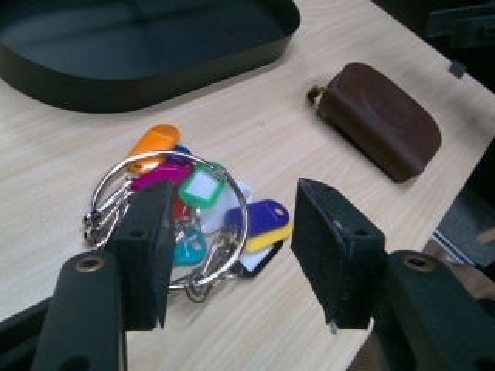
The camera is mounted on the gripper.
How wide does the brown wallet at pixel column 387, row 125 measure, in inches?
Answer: 4.0 in
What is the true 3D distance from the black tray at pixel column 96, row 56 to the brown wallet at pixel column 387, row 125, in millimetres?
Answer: 234 mm
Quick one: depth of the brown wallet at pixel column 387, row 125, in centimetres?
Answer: 26.9 cm
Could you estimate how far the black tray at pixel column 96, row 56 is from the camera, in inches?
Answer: 9.9 in
